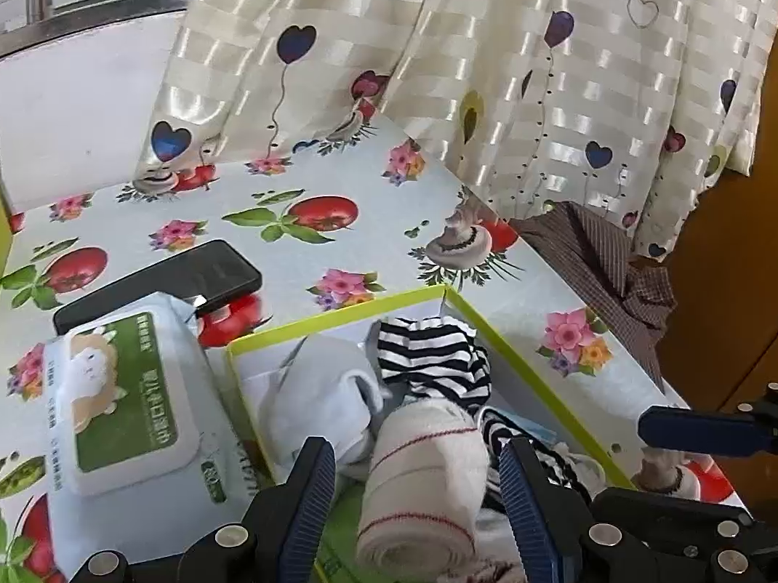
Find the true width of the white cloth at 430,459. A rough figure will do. 4 cm.
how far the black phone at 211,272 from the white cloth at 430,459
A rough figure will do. 24 cm.
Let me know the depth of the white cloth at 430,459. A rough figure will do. 16 cm.
